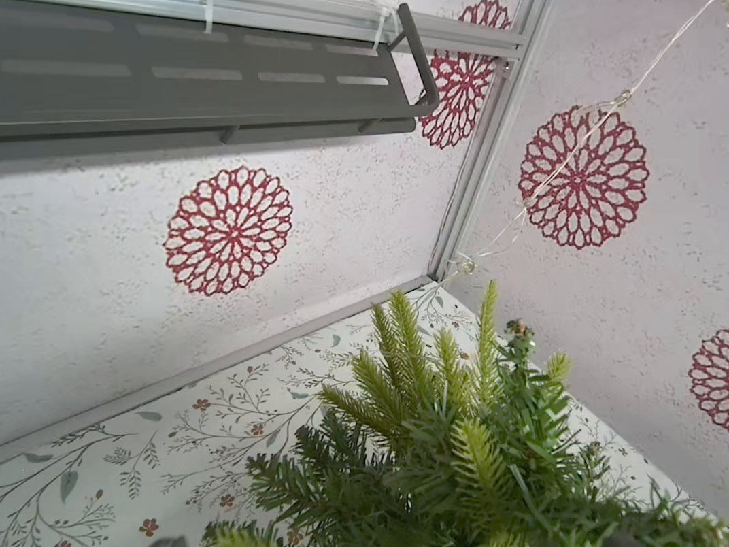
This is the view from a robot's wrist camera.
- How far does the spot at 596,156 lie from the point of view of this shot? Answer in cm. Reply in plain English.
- The camera is 69.2 cm from the spot at 596,156.
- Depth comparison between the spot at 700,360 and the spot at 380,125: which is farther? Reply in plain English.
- The spot at 700,360 is further.
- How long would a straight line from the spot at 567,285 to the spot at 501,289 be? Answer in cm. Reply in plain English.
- About 13.9 cm, straight-line.
